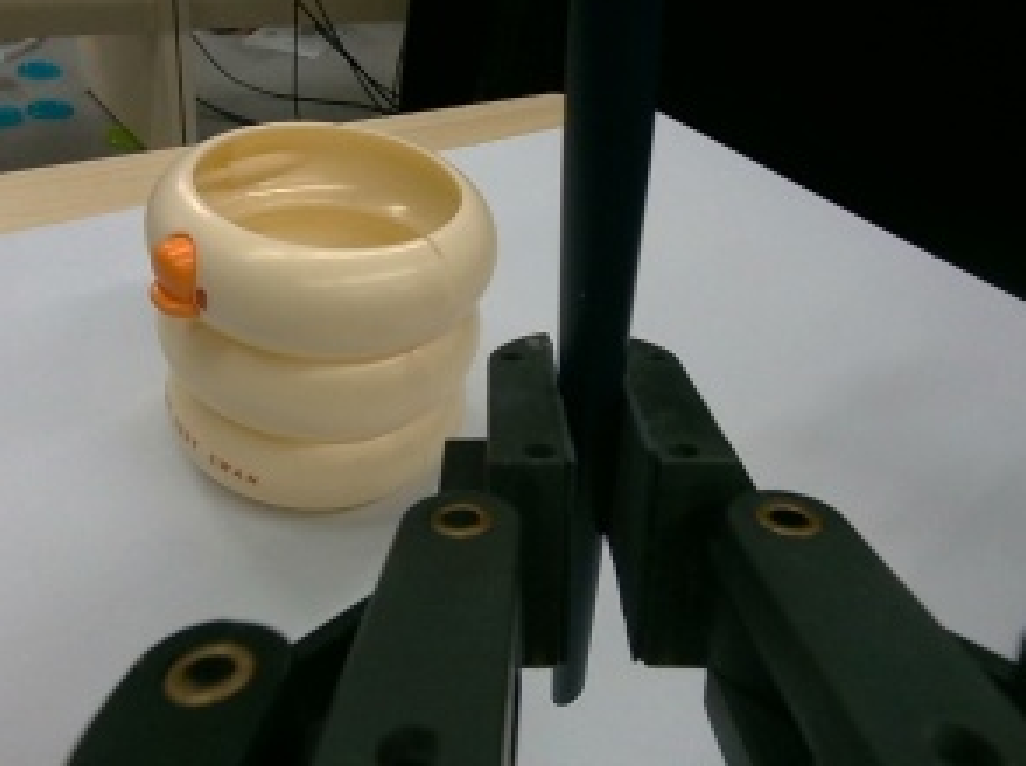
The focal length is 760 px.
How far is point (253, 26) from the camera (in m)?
1.553
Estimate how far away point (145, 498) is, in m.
0.244
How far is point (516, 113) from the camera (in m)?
0.618
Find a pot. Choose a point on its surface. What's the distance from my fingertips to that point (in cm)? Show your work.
Where the fingertips would meet: pixel (579, 397), depth: about 11.4 cm
Pot: pixel (320, 316), depth: about 19.7 cm
Ahead = object depth - fingertip depth = 19.7 - 11.4 = 8.3 cm
Right of the fingertips: about -6.0 cm
Down from the fingertips: about -1.5 cm
Distance = sqrt(ahead^2 + right^2 + down^2) = sqrt(8.3^2 + (-6.0)^2 + (-1.5)^2) = 10.4 cm
